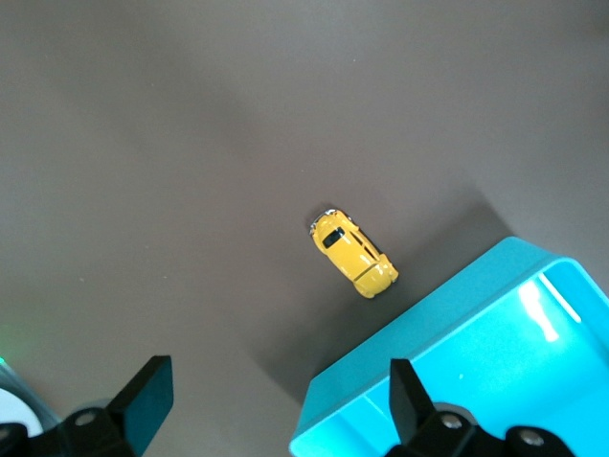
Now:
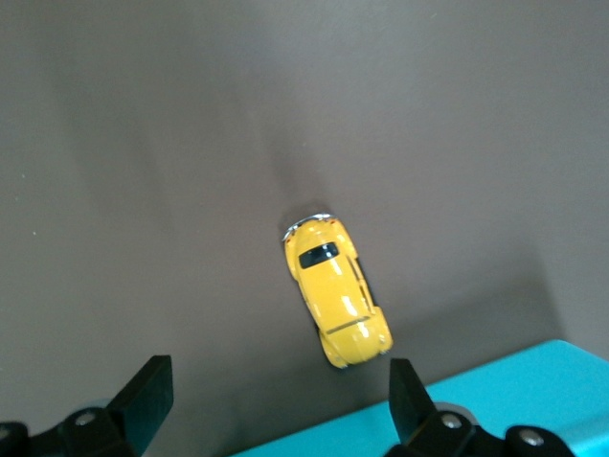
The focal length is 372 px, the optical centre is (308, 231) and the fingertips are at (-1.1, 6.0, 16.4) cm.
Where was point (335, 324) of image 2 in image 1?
[358, 273]
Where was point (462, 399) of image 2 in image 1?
[455, 291]
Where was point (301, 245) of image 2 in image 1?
[321, 234]
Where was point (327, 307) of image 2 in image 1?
[349, 266]
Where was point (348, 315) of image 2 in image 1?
[365, 265]
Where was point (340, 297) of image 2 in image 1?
[357, 256]
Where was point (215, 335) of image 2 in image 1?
[289, 305]
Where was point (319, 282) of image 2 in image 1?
[340, 252]
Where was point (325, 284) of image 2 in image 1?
[343, 252]
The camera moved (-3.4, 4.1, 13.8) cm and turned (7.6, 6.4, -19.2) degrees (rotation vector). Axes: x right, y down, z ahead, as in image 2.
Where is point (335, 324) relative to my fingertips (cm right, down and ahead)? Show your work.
Same point in image 1: (358, 273)
Lens distortion: small
With the camera's turn undone = (358, 273) rotated by (-7.6, -6.4, 19.2) degrees = (292, 330)
Disparity in x = 292 − 335 = -43 px
Pixels from centre = 292 − 308 = -16 px
Depth = (focal length × move right − pixels from centre × move ahead) / disparity = (372 × (-3.4) − (-16) × 13.8) / (-43) = (-1264.8 − (-220.8)) / (-43) = -1044 / (-43) = 24.3 cm
Right of the camera = (x − centre x) × depth / focal length = (335 − 308) × 24.3 / 372 = 1.8 cm
Down from the camera = (y − centre y) × depth / focal length = (324 − 231) × 24.3 / 372 = 6.1 cm
Offset = (right, down, depth) − fingertips = (1.8, 6.1, 24.3) − (-1.1, 6.0, 16.4) = (2.9, 0.1, 7.9) cm
Between the fingers? no
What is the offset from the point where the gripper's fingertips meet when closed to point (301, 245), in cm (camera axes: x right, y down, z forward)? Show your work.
Same point in image 1: (321, 234)
Lens distortion: small
With the camera's turn undone = (321, 234) rotated by (-7.6, -6.4, 19.2) degrees = (270, 280)
Disparity in y = 280 − 245 = 35 px
Pixels from centre = 280 − 231 = 49 px
Depth = (focal length × move down − pixels from centre × move ahead) / disparity = (372 × 4.1 − 49 × 13.8) / 35 = (1525.2 − 676.2) / 35 = 849 / 35 = 24.3 cm
Right of the camera = (x − centre x) × depth / focal length = (301 − 308) × 24.3 / 372 = -0.5 cm
Down from the camera = (y − centre y) × depth / focal length = (245 − 231) × 24.3 / 372 = 0.9 cm
Offset = (right, down, depth) − fingertips = (-0.5, 0.9, 24.3) − (-1.1, 6.0, 16.4) = (0.6, -5.1, 7.9) cm
Between the fingers? no
